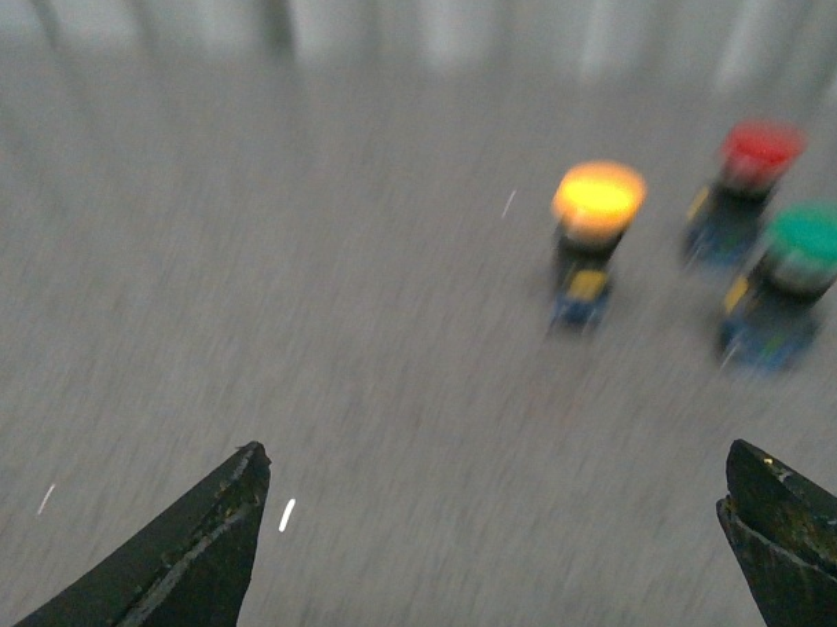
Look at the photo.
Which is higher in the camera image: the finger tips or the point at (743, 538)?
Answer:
the finger tips
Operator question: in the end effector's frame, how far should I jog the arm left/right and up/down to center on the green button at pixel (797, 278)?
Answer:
right: 13.6 cm and down: 2.0 cm
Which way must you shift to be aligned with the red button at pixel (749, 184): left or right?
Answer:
right
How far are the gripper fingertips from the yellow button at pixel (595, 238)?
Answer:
approximately 17.6 cm
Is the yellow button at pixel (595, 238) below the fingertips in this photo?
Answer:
no
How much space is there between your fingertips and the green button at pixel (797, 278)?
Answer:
approximately 18.5 cm
